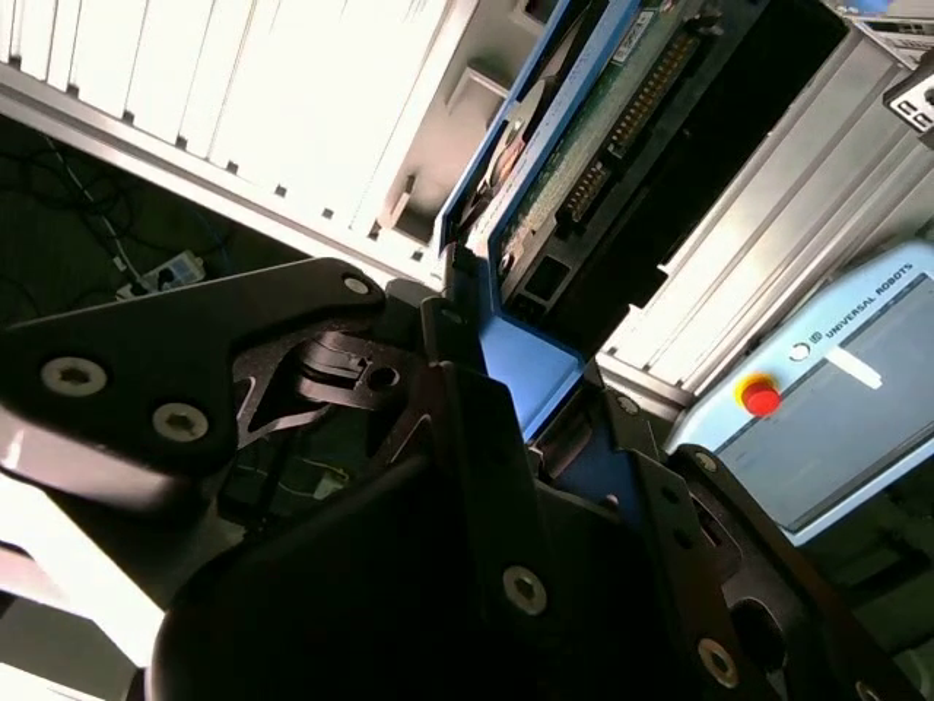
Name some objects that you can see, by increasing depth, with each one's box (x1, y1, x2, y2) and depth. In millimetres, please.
1. green circuit board: [501, 3, 696, 260]; 126 mm
2. white power strip: [115, 251, 206, 299]; 1387 mm

